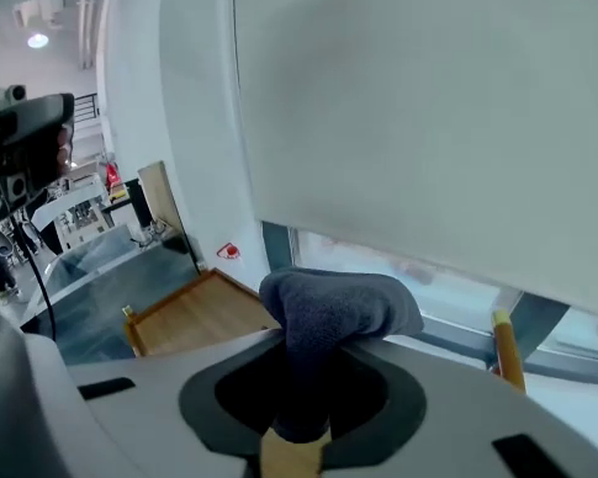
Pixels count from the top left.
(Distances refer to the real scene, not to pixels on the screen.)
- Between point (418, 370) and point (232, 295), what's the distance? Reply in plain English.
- I get 0.470 metres.
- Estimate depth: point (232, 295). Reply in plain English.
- Looks like 0.460 metres.
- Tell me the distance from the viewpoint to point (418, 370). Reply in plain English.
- About 0.055 metres.
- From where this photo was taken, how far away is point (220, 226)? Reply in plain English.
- I'd say 0.579 metres.
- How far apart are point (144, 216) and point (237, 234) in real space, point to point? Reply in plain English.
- Approximately 0.351 metres.
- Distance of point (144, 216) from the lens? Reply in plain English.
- The depth is 0.565 metres.
